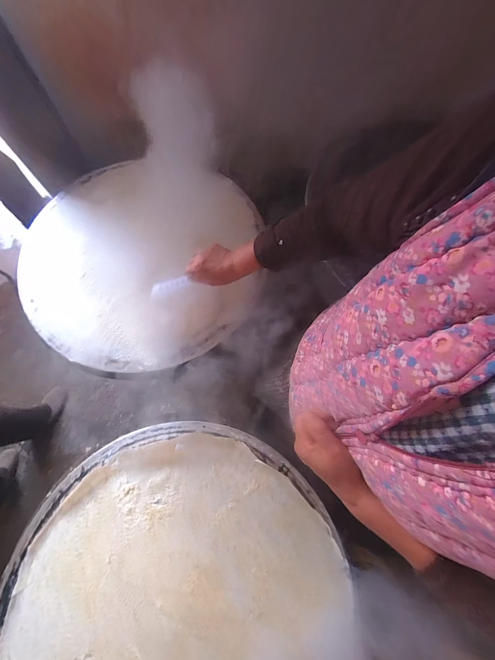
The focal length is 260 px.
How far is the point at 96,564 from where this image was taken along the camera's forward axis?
0.476 metres

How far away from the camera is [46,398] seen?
1.238 m

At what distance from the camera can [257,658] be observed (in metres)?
0.438

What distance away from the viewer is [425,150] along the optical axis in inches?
8.07

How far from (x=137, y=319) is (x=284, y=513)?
1.685 ft

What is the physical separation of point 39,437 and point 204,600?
119.4cm

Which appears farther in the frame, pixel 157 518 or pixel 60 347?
pixel 60 347

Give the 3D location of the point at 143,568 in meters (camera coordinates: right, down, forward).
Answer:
(-0.189, 0.432, 0.472)

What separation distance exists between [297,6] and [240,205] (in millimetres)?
509

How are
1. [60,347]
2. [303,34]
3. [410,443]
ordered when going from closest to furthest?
[410,443] → [303,34] → [60,347]

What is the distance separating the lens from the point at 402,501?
230mm

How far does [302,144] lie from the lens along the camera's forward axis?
0.545 m

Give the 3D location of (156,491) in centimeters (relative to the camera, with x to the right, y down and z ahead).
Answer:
(-17.9, 31.8, 51.4)

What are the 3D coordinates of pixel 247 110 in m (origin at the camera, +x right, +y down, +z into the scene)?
(0.000, -0.382, 0.454)

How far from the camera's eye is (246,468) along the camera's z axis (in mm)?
533

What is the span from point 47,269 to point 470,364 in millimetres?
837

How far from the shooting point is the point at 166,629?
1.436 ft

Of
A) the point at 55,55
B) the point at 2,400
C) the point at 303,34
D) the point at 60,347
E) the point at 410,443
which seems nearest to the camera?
the point at 410,443

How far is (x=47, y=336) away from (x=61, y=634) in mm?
550

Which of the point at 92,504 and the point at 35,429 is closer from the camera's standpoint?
the point at 92,504

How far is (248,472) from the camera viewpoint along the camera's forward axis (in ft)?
1.744

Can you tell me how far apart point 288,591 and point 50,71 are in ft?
4.468

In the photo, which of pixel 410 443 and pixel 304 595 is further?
pixel 304 595
